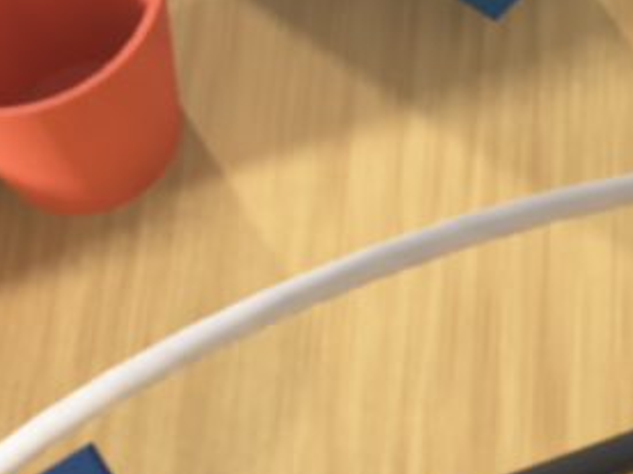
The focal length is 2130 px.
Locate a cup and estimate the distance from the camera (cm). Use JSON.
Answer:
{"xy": [40, 33], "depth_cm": 71.7}

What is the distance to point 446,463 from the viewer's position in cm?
63.1

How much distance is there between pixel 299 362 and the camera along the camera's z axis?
0.658 metres

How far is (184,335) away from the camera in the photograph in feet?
1.249

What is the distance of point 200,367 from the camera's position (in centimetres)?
66.4

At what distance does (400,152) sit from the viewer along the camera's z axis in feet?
2.269
